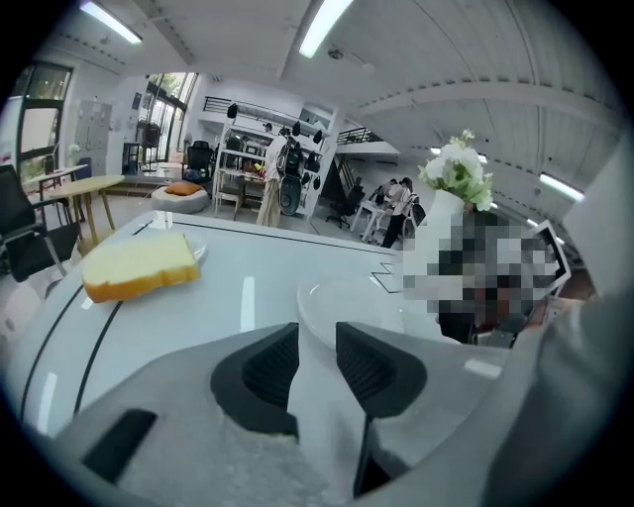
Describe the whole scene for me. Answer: A gripper with black fingertips is over a glossy white table that has a slice of bread and a white plate on it, with white flowers in a white vase to the right. Behind it is a bright open room with chairs, a round wooden table, shelving and a few people. Part of the right side is pixelated.
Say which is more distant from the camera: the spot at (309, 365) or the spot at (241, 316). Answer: the spot at (241, 316)
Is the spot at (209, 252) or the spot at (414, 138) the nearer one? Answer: the spot at (209, 252)
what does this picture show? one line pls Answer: A wrist or gripper camera view of a white tabletop with bread, a plate and a flower vase, in a large workshop-like room with people in the background.
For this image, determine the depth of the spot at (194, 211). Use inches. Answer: 75.9 inches
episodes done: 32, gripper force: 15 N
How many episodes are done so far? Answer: 32 episodes
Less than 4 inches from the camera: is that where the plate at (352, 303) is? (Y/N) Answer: N
